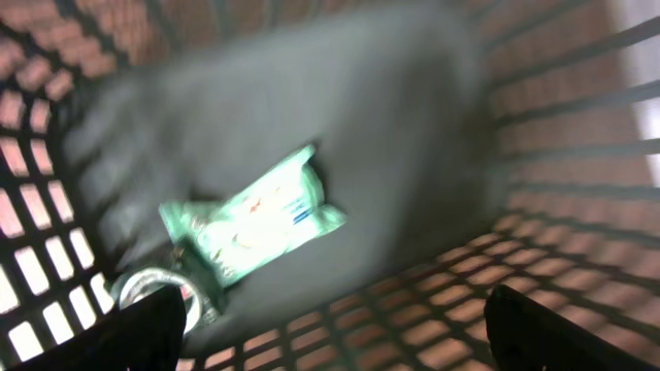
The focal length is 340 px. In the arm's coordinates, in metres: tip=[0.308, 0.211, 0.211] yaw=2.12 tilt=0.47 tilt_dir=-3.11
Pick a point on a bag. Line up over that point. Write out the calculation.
Bag: at (241, 231)
Spot straight below the gripper: (275, 216)
Offset right in the image ≈ -0.025 m
Offset up in the image ≈ -0.010 m
Image right, in the arm's axes = (cos(yaw), sin(yaw)) = (cos(2.12), sin(2.12)) = (-0.522, 0.853)
Image up, in the arm's axes = (-sin(yaw), cos(yaw)) = (-0.853, -0.522)
Move = offset right × image right + offset up × image up = -0.025 × (-0.522, 0.853) + (-0.010) × (-0.853, -0.522) = (0.022, -0.016) m
New position = tip + move = (0.308, 0.211) + (0.022, -0.016) = (0.330, 0.195) m
Length of the move = √(0.022² + (-0.016)²) = 0.027 m
Lined up before the move (within 0.02 m)? 0.027 ≥ 0.02, so no
